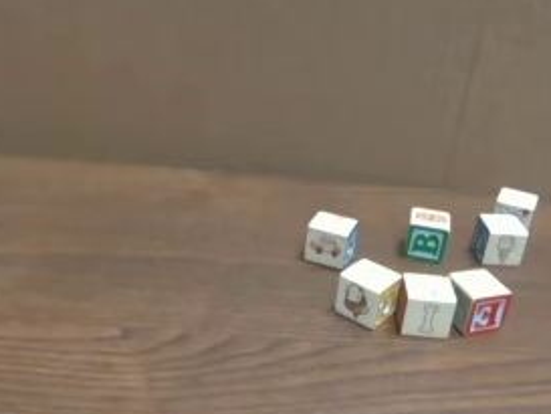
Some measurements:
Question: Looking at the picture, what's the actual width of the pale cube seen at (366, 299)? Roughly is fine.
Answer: I'd put it at 4 cm.

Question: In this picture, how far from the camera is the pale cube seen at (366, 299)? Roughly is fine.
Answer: 41 cm from the camera.

